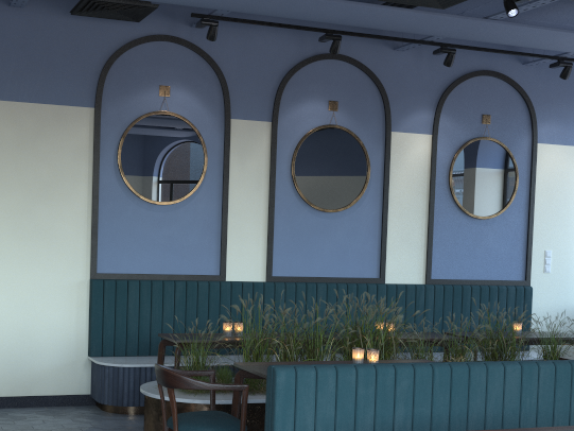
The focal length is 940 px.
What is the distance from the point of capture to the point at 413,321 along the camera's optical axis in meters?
9.64

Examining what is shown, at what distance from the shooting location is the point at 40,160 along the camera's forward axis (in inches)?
323

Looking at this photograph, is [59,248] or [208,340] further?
[59,248]

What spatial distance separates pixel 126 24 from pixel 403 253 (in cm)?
355

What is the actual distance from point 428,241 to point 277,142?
6.33 ft

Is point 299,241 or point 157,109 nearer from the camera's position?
point 157,109

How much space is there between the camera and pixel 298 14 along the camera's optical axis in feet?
25.5

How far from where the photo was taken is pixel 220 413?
5.69 meters

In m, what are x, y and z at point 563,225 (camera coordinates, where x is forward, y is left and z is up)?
(10.51, -3.01, -0.12)

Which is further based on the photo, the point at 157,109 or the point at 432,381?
the point at 157,109

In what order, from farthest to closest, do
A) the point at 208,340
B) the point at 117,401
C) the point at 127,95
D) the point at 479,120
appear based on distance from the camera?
the point at 479,120 > the point at 127,95 > the point at 117,401 > the point at 208,340

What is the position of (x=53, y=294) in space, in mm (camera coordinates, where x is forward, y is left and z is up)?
(8244, 2079, -700)

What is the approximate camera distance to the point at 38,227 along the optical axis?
8.20 m

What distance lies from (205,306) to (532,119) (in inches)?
163

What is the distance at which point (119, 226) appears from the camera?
8.50 meters

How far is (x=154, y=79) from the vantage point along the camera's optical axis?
865 cm

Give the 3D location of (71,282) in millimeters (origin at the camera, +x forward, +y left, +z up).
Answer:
(8313, 1930, -600)

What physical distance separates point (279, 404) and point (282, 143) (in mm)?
4945

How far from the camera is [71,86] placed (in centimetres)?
833

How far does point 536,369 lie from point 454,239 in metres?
4.91

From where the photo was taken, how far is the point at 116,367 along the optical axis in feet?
26.1

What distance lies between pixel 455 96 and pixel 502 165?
905mm

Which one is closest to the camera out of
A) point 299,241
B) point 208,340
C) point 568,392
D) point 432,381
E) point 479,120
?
point 432,381
